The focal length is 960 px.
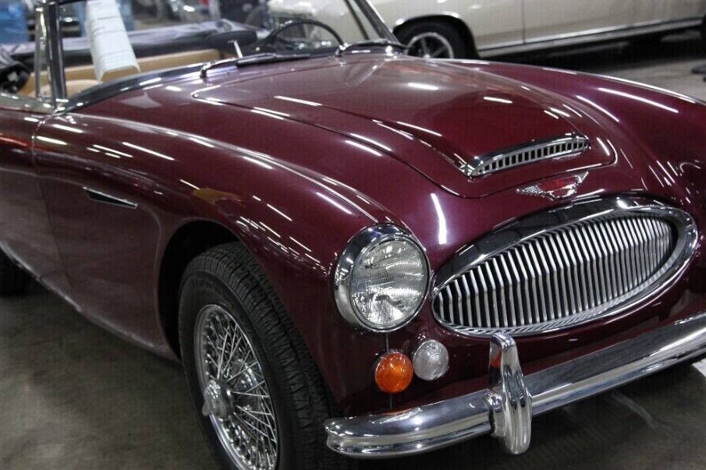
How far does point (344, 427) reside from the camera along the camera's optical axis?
190 cm

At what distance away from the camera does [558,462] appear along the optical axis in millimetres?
2410

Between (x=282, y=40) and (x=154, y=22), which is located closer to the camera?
(x=282, y=40)

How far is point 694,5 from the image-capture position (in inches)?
323

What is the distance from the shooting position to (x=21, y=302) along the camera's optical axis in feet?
13.2

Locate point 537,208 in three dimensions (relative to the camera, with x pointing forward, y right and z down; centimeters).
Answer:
(212, 41, -6)

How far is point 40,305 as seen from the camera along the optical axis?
395cm

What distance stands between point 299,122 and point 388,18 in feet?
16.7

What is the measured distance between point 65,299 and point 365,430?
5.29 ft

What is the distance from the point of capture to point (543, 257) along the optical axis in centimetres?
212

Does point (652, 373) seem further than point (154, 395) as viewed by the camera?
No

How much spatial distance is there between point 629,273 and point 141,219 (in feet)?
3.98

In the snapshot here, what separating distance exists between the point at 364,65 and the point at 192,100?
0.64 m

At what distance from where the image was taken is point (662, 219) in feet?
7.64

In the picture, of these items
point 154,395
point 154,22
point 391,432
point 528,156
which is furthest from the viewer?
point 154,22

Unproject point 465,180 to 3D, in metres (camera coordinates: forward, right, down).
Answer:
(2.17, 0.26, -0.12)

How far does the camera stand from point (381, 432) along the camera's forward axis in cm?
187

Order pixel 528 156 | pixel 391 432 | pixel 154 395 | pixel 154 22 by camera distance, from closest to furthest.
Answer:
1. pixel 391 432
2. pixel 528 156
3. pixel 154 395
4. pixel 154 22

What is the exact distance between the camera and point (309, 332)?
1.95 metres

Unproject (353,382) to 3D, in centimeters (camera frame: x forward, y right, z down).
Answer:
(193, 0, 30)

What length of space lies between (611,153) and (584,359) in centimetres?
57

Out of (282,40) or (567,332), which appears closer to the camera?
(567,332)

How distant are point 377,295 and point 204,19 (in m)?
2.32
